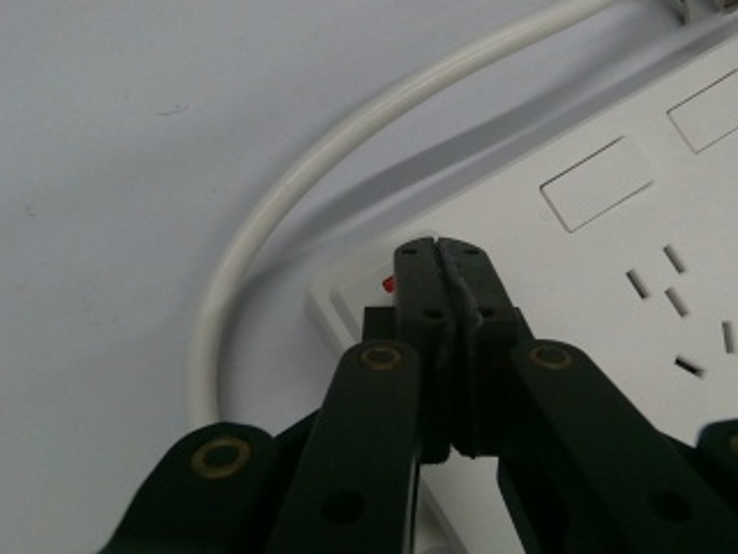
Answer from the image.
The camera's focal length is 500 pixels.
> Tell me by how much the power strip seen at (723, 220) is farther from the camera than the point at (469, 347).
46 millimeters
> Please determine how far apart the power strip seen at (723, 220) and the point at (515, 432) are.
95 millimeters
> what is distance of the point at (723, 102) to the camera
129 millimeters
